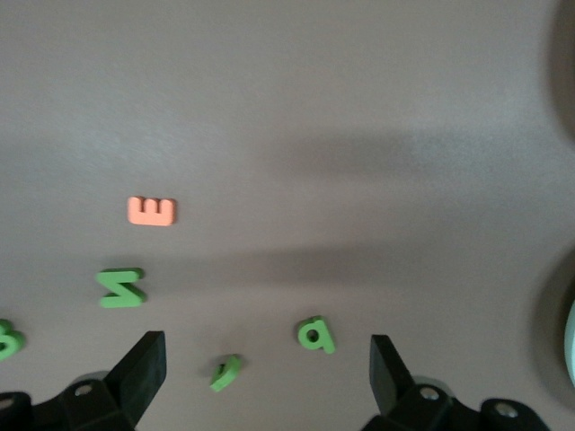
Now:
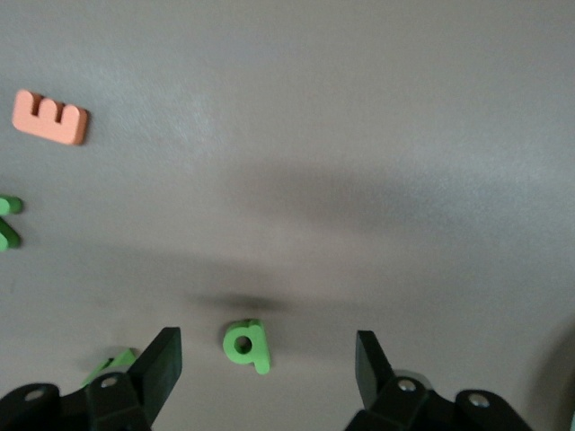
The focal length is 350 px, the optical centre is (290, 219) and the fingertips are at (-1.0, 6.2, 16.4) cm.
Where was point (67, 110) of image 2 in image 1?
[163, 203]
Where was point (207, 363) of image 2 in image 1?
[289, 354]
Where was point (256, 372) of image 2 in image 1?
[325, 353]
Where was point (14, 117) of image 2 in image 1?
[130, 216]
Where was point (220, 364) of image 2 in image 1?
[299, 352]
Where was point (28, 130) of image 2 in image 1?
[141, 223]
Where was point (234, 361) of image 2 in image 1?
[309, 348]
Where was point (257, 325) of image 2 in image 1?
[319, 320]
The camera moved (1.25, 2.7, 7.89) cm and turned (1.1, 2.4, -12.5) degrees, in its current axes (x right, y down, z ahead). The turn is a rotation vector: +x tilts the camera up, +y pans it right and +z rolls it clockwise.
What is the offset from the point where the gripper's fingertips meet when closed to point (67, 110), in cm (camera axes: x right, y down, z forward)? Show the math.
In image 1: (163, 203)
Lens distortion: small
Without the rotation = (163, 203) rotated by (-1.1, -2.4, 12.5) degrees = (152, 180)
Shift in x = 152 - 67 = 85 px
Pixels from centre = 152 - 290 = -138 px
Depth = (focal length * move right - pixels from centre * move ahead) / shift = (350 * 1.25 - (-138) * 7.89) / 85 = (437.5 - (-1088.82)) / 85 = 1526.32 / 85 = 18.0 cm
Right of the camera ~ -11.6 cm
Down from the camera ~ -5.7 cm
From the fingertips = (right, down, depth) - fingertips = (-11.6, -5.7, 18.0) - (-1.0, 6.2, 16.4) = (-10.6, -11.9, 1.6) cm
If I closed now, would that point be between the fingertips? no
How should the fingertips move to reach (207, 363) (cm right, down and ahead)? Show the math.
In image 1: (289, 354)
Lens distortion: small
Without the rotation = (289, 354) rotated by (-1.1, -2.4, 12.5) degrees = (244, 357)
Shift in x = 244 - 207 = 37 px
Pixels from centre = 244 - 290 = -46 px
Depth = (focal length * move right - pixels from centre * move ahead) / shift = (350 * 1.25 - (-46) * 7.89) / 37 = (437.5 - (-362.94)) / 37 = 800.44 / 37 = 21.6 cm
Right of the camera = (x - centre x) * depth / focal length = (207 - 290) * 21.6 / 350 = -5.1 cm
Down from the camera = (y - centre y) * depth / focal length = (363 - 219) * 21.6 / 350 = 8.9 cm
From the fingertips = (right, down, depth) - fingertips = (-5.1, 8.9, 21.6) - (-1.0, 6.2, 16.4) = (-4.1, 2.7, 5.2) cm
If I closed now, would that point be between the fingertips? no
